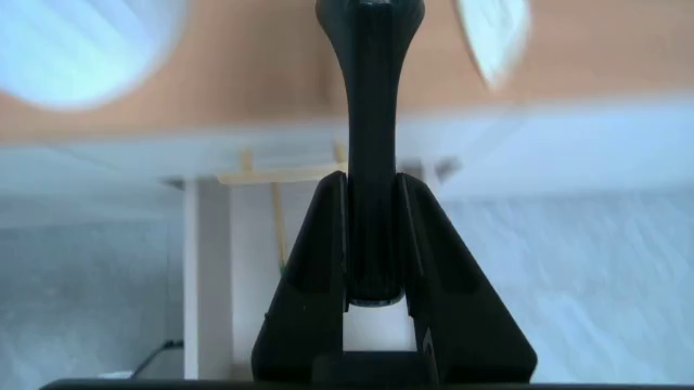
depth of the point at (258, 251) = 623 mm.
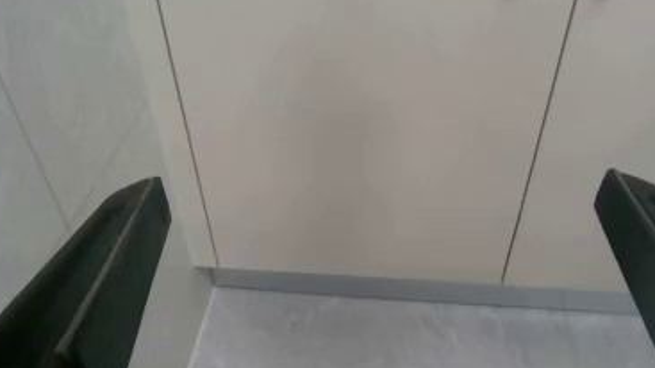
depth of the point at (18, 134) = 449 mm.
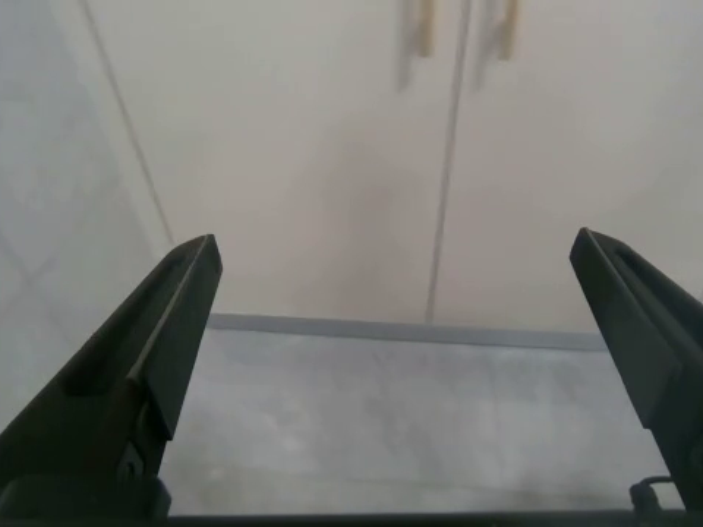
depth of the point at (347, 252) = 720 mm.
